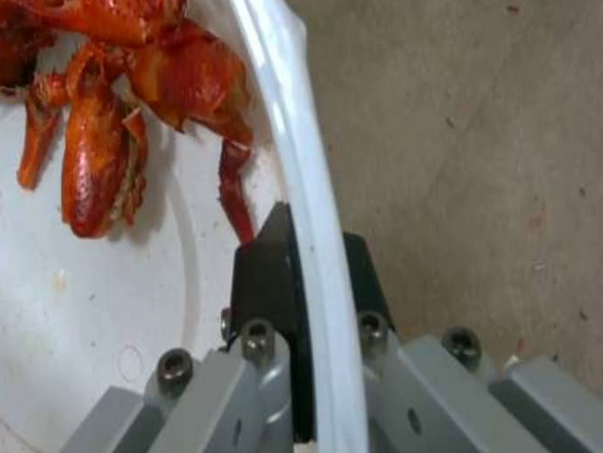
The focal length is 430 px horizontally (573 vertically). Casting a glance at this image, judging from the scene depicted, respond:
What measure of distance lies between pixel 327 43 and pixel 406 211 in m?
0.251

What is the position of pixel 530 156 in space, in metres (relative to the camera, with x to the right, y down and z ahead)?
(0.357, -0.084, 0.707)

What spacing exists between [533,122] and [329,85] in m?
0.318

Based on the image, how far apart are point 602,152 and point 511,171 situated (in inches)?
4.90

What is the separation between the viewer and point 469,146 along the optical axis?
718 mm

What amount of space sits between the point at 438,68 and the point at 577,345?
0.404 meters

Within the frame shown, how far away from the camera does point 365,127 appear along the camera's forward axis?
0.740 meters

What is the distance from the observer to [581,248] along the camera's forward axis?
719 mm

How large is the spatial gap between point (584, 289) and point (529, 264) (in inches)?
3.36

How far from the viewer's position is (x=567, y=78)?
0.680 metres

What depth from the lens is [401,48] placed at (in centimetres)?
71.1

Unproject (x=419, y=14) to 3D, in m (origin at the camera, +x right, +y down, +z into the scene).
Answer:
(0.189, -0.256, 0.698)

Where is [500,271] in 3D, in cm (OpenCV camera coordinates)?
(32.4, 5.3, 74.4)

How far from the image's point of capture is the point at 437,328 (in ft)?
2.564

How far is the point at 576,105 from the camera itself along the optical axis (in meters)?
0.685

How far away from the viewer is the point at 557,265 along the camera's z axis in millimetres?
729

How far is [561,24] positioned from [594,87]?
0.285 ft

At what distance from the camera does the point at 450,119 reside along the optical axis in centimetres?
71.7
